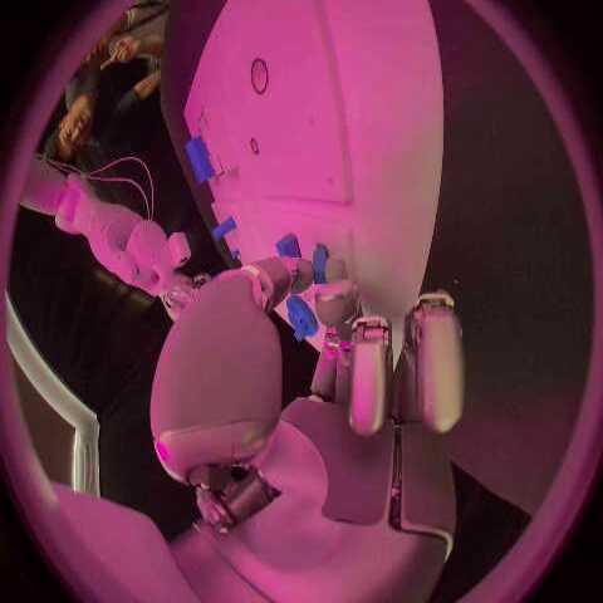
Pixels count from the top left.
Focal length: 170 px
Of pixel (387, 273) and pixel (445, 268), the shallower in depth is pixel (445, 268).
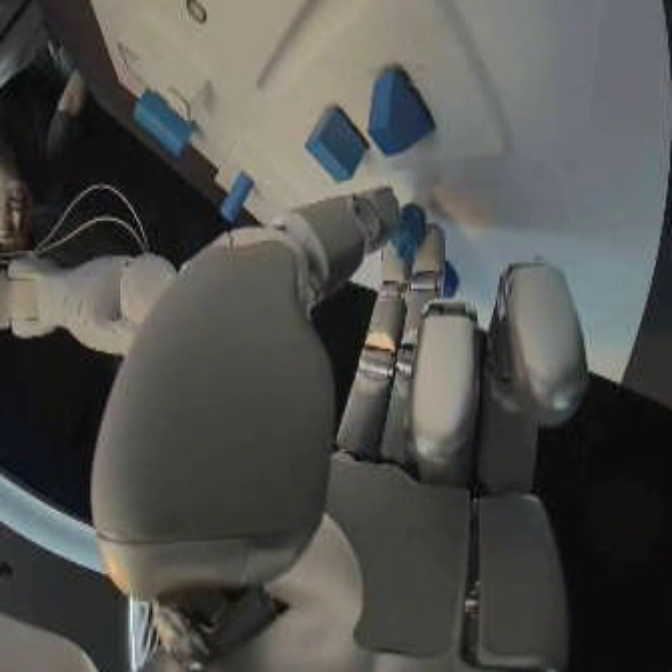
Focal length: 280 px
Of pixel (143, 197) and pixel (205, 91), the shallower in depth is pixel (205, 91).
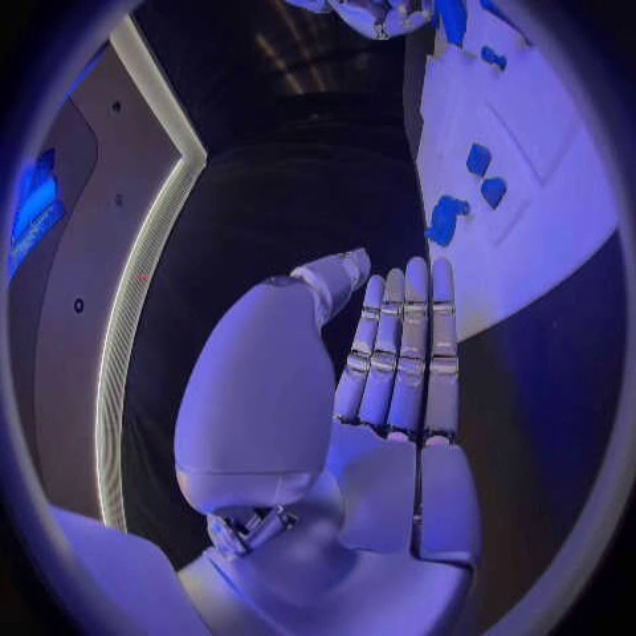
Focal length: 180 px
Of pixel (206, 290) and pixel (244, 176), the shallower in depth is pixel (206, 290).
